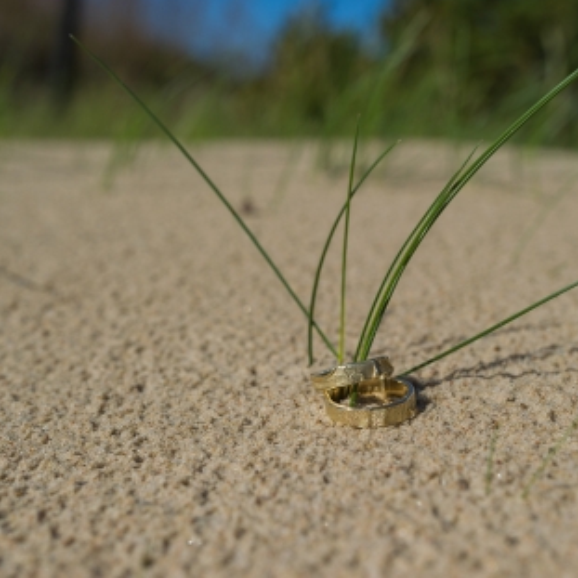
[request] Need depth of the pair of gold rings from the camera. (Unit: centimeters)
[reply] 26.7 cm
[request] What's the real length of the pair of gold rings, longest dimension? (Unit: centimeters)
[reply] 2.5 cm
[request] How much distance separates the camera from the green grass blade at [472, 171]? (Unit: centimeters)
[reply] 26.2 cm
